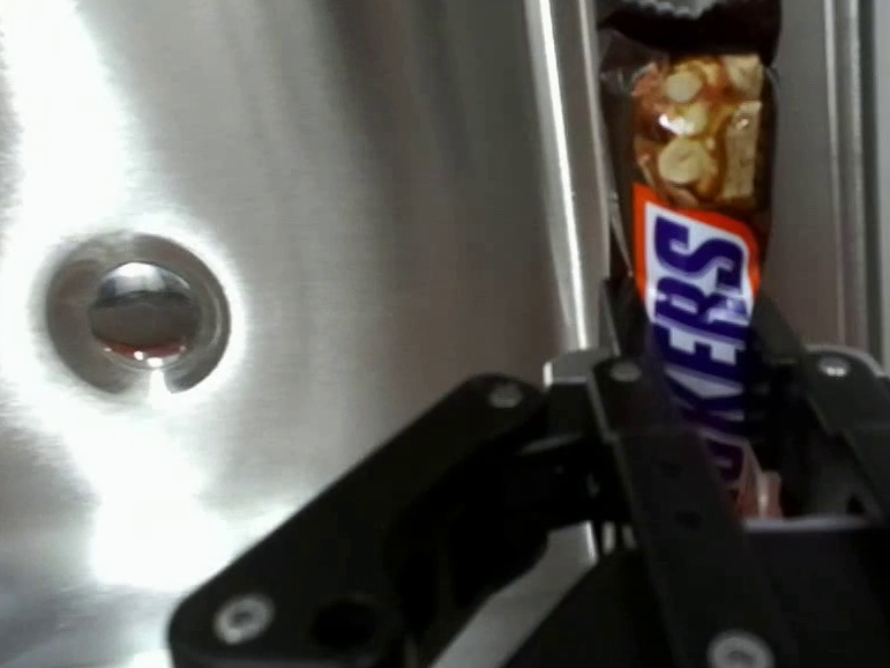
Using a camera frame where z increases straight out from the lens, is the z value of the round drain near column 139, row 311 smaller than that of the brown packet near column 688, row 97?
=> no
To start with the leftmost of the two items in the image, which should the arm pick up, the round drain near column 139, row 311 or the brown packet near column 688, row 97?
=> the round drain
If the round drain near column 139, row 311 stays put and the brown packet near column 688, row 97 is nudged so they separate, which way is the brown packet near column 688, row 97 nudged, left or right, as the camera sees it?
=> right
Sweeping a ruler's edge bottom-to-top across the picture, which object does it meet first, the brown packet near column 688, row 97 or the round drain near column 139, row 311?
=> the round drain
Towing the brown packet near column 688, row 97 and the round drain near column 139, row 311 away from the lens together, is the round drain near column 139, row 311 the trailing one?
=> no
